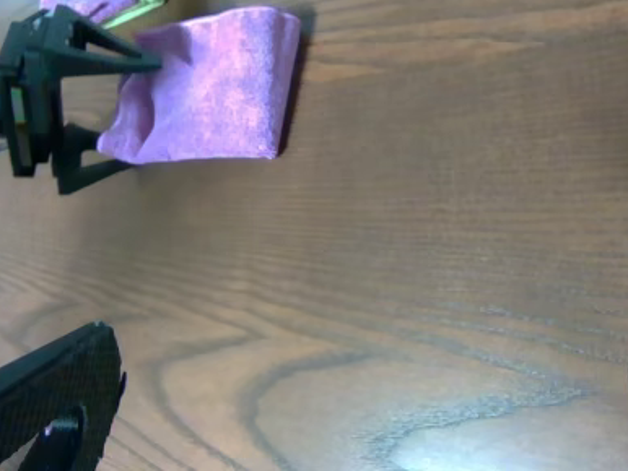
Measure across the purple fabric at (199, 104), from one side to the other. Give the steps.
Physical span ≈ 10.8 cm
Edge pixels: (196, 20), (202, 158)
Span in the image = sqrt((202 - 196)^2 + (158 - 20)^2) = 138 px
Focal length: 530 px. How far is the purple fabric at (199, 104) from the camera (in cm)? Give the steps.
Distance = focal length * physical span / span in the image = 530 * 10.8 / 138 = 41.5 cm
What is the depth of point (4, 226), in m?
0.571
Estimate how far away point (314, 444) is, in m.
0.286
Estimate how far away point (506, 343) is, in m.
0.251
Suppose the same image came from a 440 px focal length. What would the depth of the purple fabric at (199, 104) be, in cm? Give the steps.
Distance = focal length * physical span / span in the image = 440 * 10.8 / 138 = 34.4 cm
